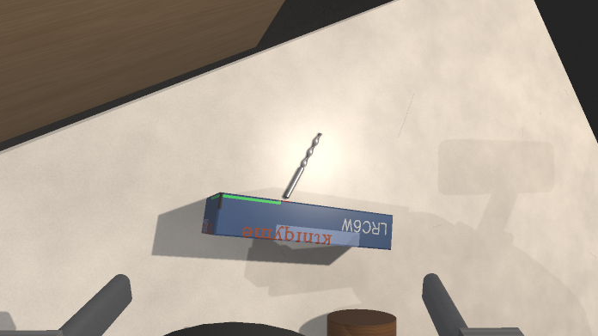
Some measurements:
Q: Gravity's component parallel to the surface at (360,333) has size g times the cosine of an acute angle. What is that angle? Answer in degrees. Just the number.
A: 57
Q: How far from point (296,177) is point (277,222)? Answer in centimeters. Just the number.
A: 5.7
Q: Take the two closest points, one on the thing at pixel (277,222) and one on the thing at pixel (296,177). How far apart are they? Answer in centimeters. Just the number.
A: 0.6
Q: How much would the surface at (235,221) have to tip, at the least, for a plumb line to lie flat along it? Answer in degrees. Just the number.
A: 90
